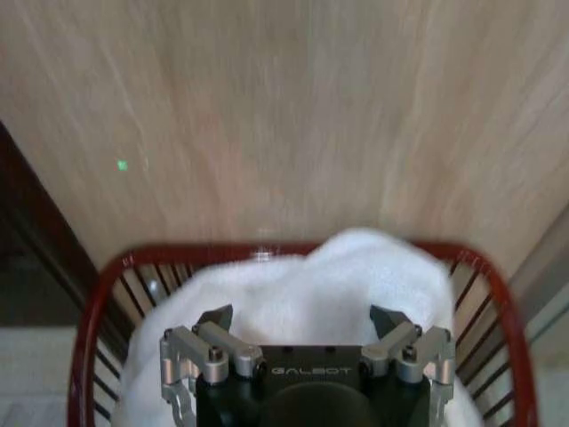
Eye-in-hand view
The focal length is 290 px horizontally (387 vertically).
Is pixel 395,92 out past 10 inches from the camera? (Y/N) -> N.
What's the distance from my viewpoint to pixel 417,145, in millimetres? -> 242 millimetres.
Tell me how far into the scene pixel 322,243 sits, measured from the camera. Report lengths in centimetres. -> 31.1 centimetres.
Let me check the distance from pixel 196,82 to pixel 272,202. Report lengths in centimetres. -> 10.7 centimetres.
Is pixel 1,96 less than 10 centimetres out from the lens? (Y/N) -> N.
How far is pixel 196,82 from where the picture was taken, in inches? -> 8.3 inches.
